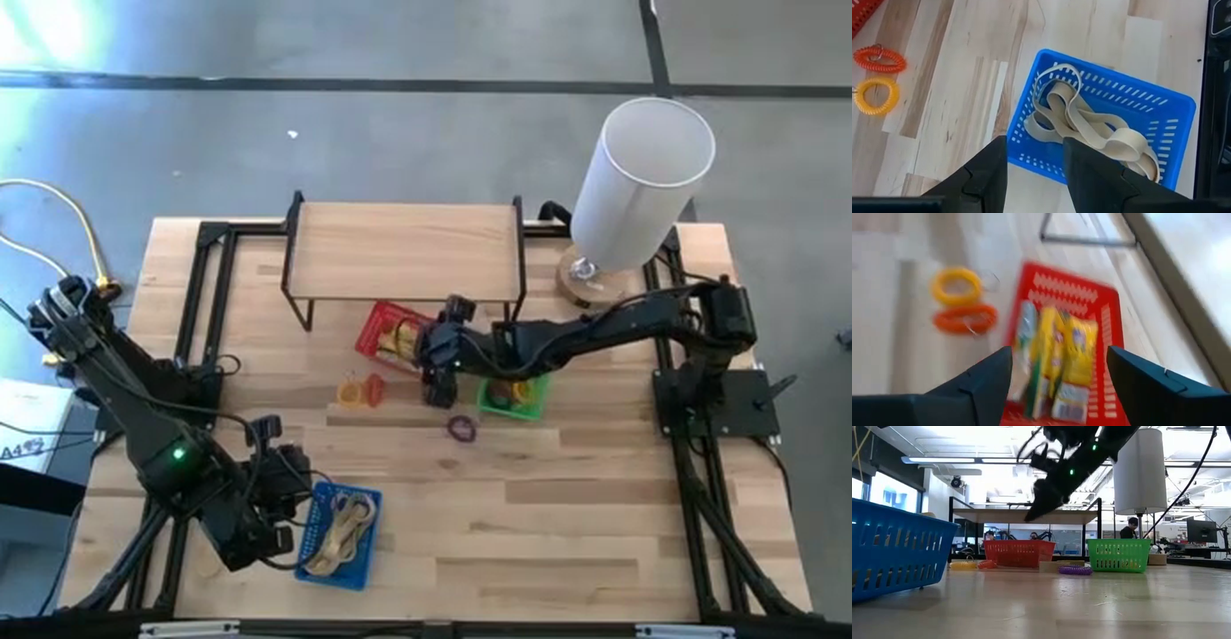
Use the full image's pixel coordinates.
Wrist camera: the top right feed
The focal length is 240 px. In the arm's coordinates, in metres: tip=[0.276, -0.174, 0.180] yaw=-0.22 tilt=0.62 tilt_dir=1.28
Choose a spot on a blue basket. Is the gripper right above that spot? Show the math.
Blue basket: at (1172, 110)
Where the gripper would land: (1016, 161)
Gap right in the image ≈ 0.153 m
Gap up in the image ≈ 0.049 m
Image right, in the arm's axes = (cos(yaw), sin(yaw)) = (cos(-0.22), sin(-0.22)) = (0.976, -0.218)
Image up, in the arm's axes = (-sin(yaw), cos(yaw)) = (0.218, 0.976)
Move = gap right * image right + gap up * image up = 0.153 * (0.976, -0.218) + 0.049 * (0.218, 0.976) = (0.160, 0.014) m
New position = tip + move = (0.276, -0.174) + (0.160, 0.014) = (0.436, -0.160) m
Length of the move = sqrt(0.160^2 + 0.014^2) = 0.161 m
Lined up (within 0.02 m)? 0.161 >= 0.02, so no
